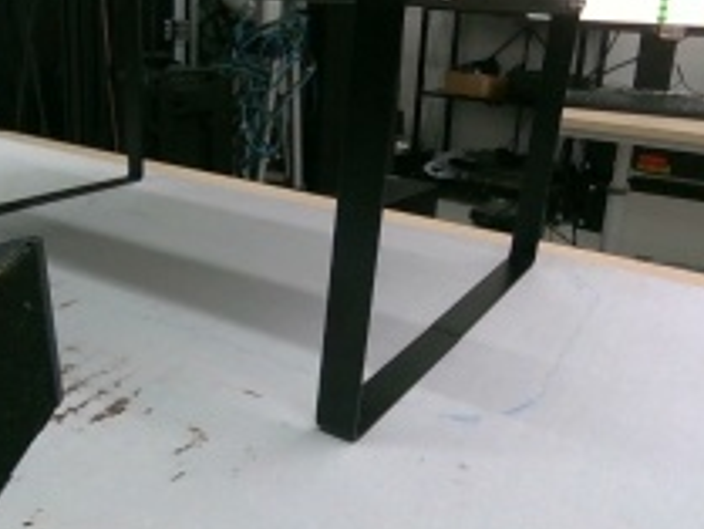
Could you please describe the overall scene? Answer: A white work surface with scuffed, brownish marks and a light wooden edge fills the lower part of the view, and black metal legs rest upon it. Behind it, there are tangled blue cables, dark shelving and another table with a light wooden top. A dark object is partly visible at the left edge.
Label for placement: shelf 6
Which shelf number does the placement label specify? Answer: Shelf 6.
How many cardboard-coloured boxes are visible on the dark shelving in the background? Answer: There is one such box.
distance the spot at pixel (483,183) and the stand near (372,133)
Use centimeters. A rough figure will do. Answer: 235 centimeters
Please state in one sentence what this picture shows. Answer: The picture shows a black metal frame with flat-bar legs standing on a worn white tabletop in a cluttered indoor workspace.
